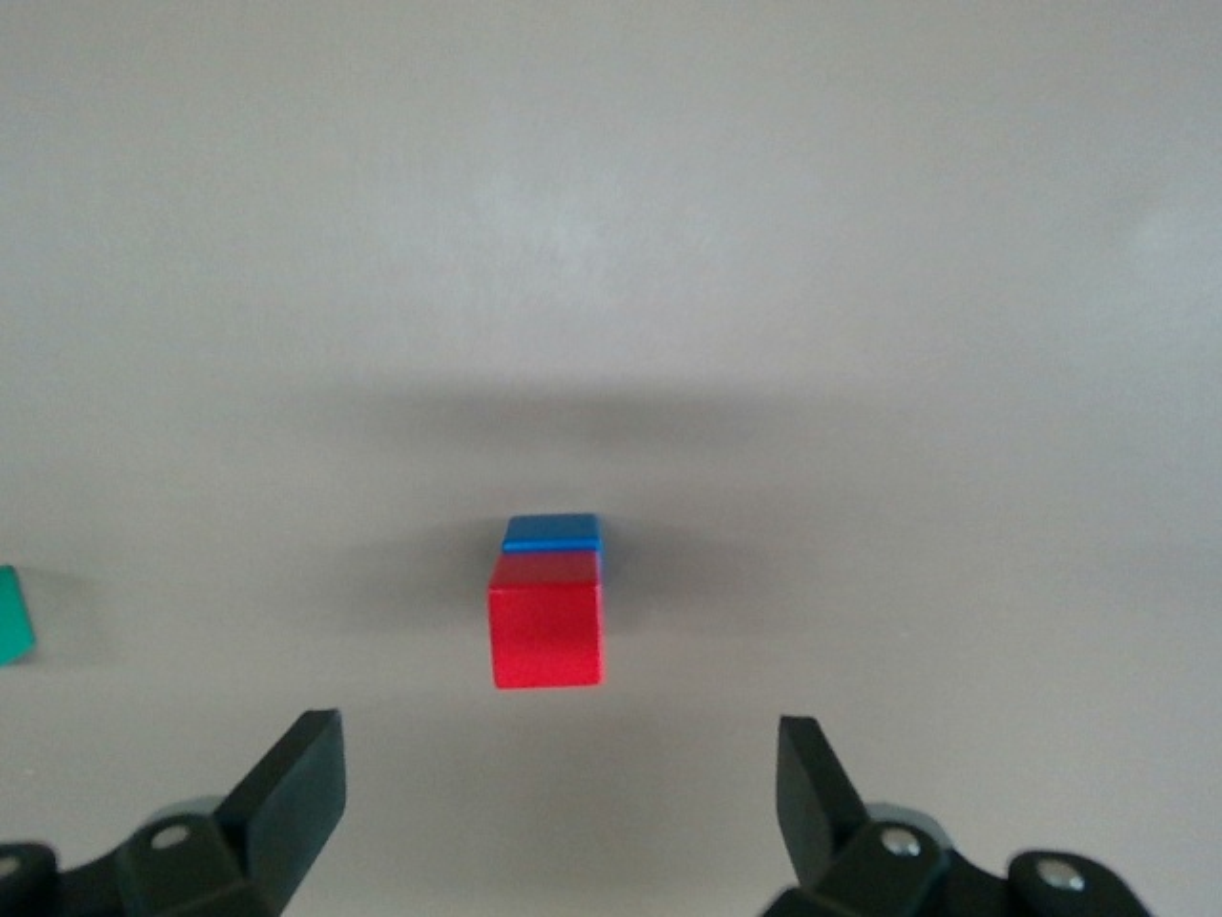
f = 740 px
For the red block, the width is 5cm.
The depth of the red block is 33cm.
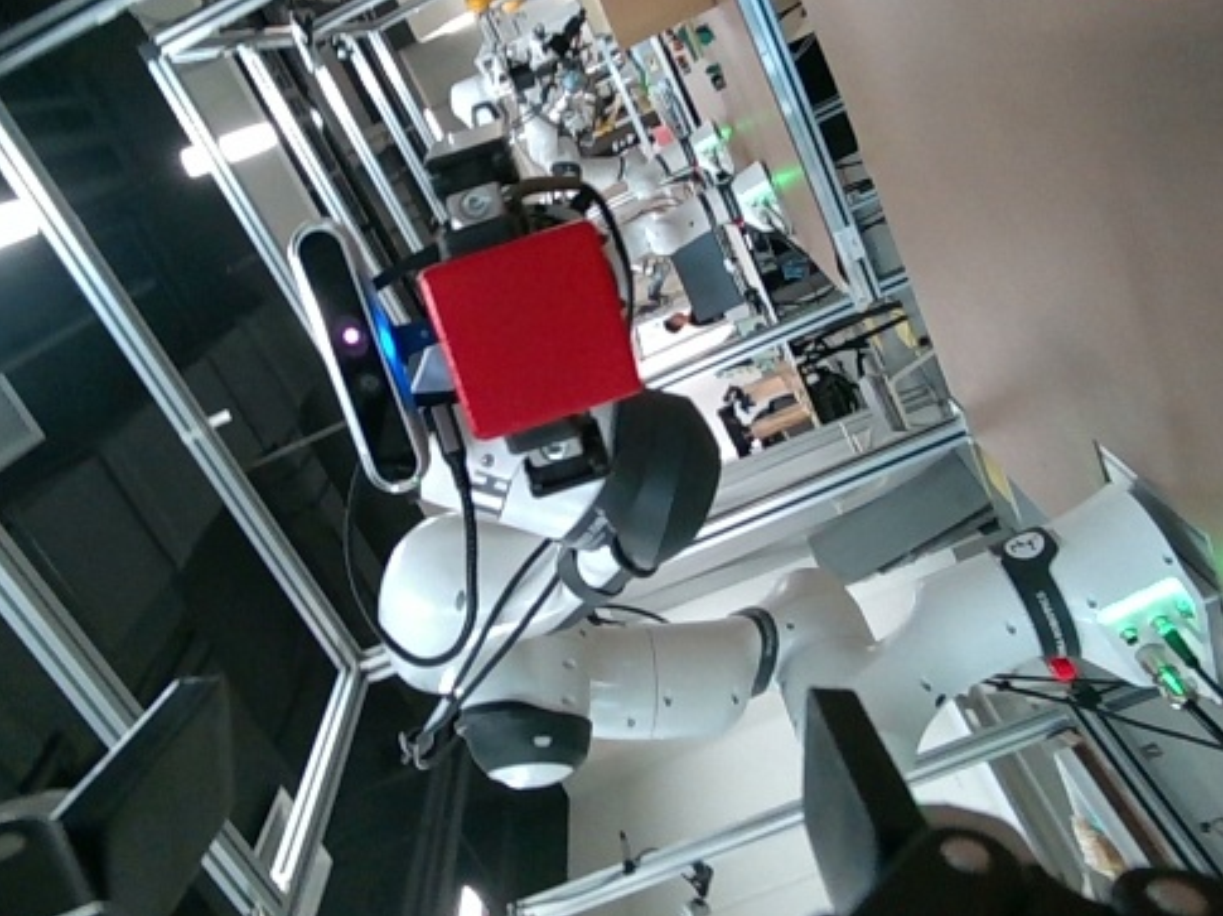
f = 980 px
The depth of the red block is 29cm.
